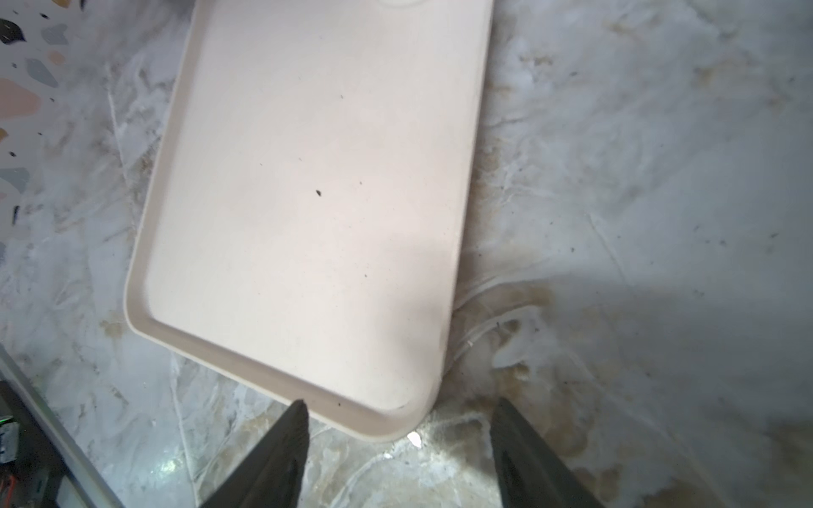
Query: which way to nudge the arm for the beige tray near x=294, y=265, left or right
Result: left
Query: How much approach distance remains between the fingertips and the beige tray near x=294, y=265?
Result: approx. 0.093 m
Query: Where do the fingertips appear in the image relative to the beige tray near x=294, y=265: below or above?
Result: below
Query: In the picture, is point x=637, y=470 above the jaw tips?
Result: no
